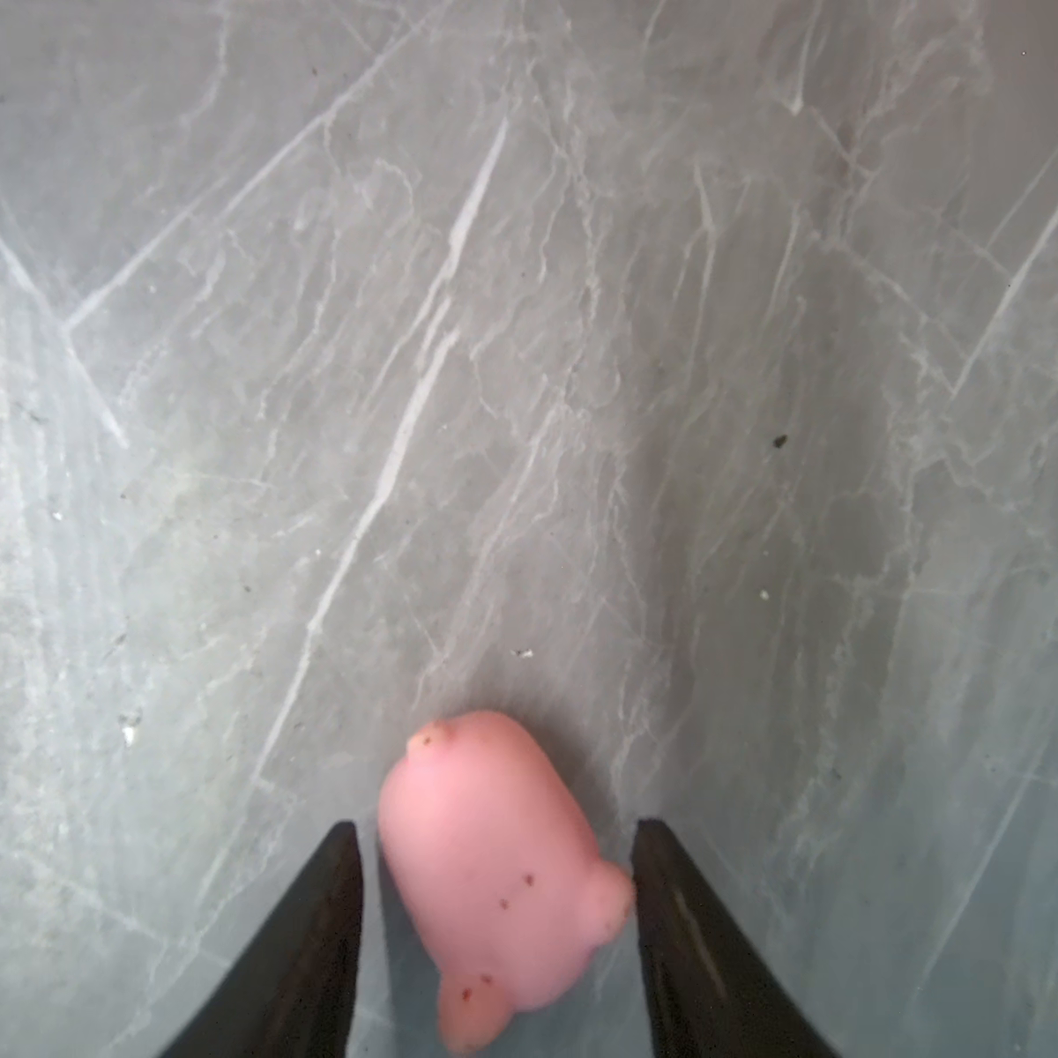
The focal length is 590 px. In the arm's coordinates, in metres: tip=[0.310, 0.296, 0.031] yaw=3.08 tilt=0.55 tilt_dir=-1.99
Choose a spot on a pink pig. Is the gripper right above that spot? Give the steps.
Pink pig: pixel (515, 897)
Going straight down, the gripper lands at: (490, 849)
Error right in the picture ≈ 0.002 m
Error up in the picture ≈ -0.004 m
Picture right, in the arm's axes = (cos(yaw), sin(yaw)) = (cos(3.08), sin(3.08)) = (-0.998, 0.062)
Picture up, in the arm's axes = (-sin(yaw), cos(yaw)) = (-0.062, -0.998)
Move = error right · picture right + error up · picture up = 0.002 · (-0.998, 0.062) + (-0.004) · (-0.062, -0.998) = (-0.002, 0.004) m
Goal = tip + move = (0.310, 0.296) + (-0.002, 0.004) = (0.308, 0.300) m
Distance to move = √((-0.002)² + 0.004²) = 0.004 m
Lined up (within 0.02 m)? 0.004 < 0.02, so yes
